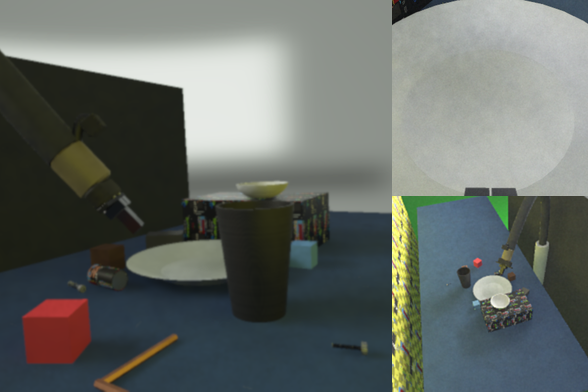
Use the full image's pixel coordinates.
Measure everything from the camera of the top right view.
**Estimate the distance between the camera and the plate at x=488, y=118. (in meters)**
0.227 m

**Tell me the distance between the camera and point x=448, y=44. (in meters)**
0.266 m

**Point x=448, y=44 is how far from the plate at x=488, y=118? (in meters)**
0.078 m

